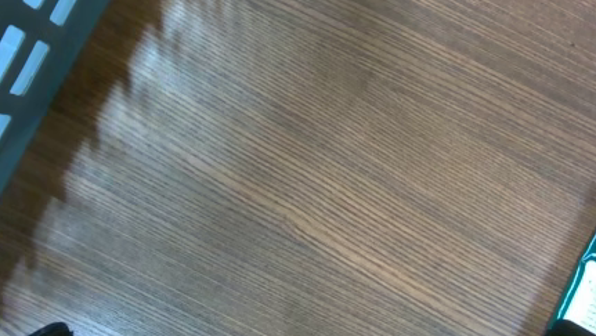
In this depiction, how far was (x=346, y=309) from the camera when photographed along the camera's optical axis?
0.249m

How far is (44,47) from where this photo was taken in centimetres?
21.3

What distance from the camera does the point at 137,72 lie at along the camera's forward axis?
0.846ft

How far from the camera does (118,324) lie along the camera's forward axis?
251 mm

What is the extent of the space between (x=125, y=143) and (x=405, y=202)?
0.161 m

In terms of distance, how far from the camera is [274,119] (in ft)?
0.836

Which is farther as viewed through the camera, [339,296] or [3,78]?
[339,296]

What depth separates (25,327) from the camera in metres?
0.253

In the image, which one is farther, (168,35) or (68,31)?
(168,35)

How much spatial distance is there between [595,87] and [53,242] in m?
0.320

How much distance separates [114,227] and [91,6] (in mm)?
119

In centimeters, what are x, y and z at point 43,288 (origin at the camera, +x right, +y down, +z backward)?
(-14.3, 6.8, -25.3)

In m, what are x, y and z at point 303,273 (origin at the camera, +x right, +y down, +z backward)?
(0.003, 0.059, -0.250)

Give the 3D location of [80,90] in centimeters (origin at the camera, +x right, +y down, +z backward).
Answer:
(-12.2, -4.3, -25.8)

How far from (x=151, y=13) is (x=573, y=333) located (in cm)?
25.2

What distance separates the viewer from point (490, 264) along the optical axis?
24.8 centimetres

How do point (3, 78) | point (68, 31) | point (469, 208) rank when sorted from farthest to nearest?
point (469, 208) → point (68, 31) → point (3, 78)

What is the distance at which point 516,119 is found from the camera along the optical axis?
0.826ft

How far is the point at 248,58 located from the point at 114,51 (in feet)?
0.248

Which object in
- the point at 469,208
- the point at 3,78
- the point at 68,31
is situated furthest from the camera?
the point at 469,208

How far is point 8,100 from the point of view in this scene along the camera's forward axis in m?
0.204

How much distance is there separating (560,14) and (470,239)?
0.139m

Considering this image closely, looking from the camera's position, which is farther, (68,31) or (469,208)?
(469,208)
